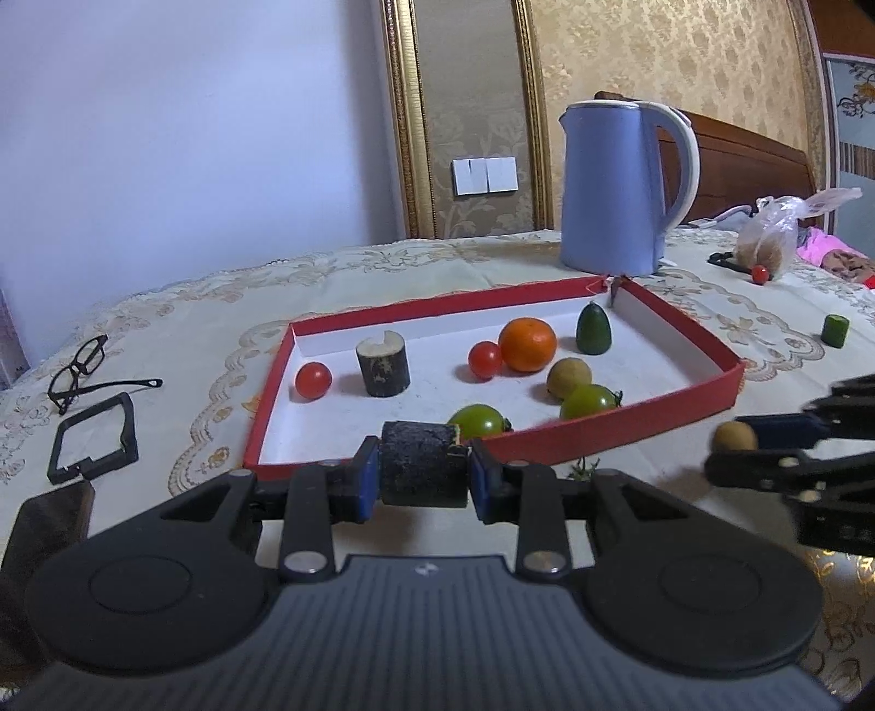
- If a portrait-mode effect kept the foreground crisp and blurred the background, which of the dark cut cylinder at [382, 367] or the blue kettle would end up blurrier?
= the blue kettle
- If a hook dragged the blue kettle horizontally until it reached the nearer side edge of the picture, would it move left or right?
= right
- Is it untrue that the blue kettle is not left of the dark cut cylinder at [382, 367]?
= no
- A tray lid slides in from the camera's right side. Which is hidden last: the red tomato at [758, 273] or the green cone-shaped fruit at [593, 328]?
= the green cone-shaped fruit
